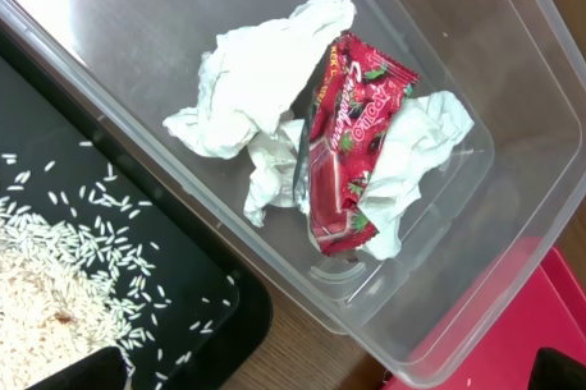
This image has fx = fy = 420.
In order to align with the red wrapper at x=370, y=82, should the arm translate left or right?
right

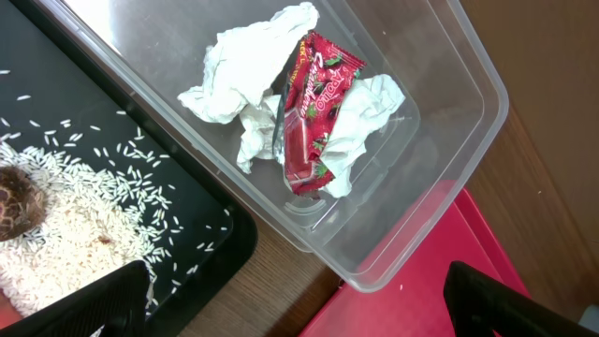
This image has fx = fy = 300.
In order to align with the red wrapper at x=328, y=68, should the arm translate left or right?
right

